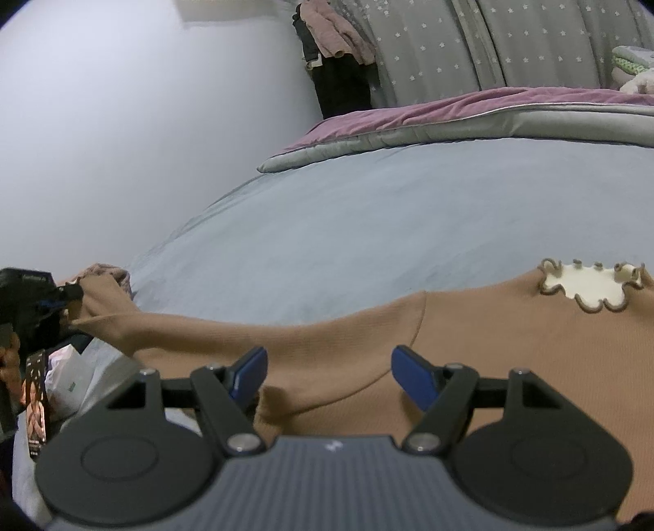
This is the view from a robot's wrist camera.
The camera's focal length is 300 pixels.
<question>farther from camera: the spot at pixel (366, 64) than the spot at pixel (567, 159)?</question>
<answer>Yes</answer>
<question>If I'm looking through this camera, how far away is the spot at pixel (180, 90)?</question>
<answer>~142.0 cm</answer>
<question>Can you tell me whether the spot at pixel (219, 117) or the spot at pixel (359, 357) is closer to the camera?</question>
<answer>The spot at pixel (359, 357)</answer>
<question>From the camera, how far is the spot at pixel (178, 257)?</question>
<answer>~65.5 cm</answer>
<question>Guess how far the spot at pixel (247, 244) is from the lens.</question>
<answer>~53.4 cm</answer>
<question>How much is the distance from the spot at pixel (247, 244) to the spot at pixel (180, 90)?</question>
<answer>~159.7 cm</answer>
